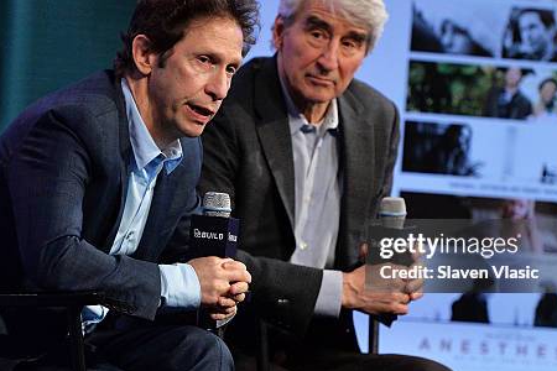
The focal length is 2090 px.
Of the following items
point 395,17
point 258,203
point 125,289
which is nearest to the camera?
point 125,289

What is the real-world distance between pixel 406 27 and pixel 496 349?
1.30 meters

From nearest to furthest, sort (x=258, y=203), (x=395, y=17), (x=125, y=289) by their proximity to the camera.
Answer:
1. (x=125, y=289)
2. (x=258, y=203)
3. (x=395, y=17)

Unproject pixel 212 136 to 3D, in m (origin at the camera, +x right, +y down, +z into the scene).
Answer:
(-0.19, -0.14, 6.02)

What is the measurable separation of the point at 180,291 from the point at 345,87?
1.66 meters

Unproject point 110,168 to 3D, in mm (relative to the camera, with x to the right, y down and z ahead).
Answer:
(-379, -38, 4711)

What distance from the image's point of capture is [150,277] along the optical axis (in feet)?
15.1

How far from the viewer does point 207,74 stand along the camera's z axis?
16.4 ft

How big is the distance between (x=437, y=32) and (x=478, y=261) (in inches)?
102

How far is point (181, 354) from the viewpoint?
4.67m

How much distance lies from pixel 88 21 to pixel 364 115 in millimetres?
3333

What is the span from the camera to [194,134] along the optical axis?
197 inches

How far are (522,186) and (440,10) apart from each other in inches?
29.7

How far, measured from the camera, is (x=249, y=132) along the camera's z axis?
6.01 m

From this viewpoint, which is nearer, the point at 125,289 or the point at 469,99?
the point at 125,289

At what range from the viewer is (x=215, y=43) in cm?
501

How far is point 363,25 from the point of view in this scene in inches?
240

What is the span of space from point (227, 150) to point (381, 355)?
0.74 meters

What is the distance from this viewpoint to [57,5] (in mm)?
9311

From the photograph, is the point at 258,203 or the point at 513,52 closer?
the point at 258,203

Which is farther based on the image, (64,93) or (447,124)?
(447,124)

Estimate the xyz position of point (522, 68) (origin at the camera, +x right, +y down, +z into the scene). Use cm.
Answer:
(95, -45, 809)

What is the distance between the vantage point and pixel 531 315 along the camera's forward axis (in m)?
8.06
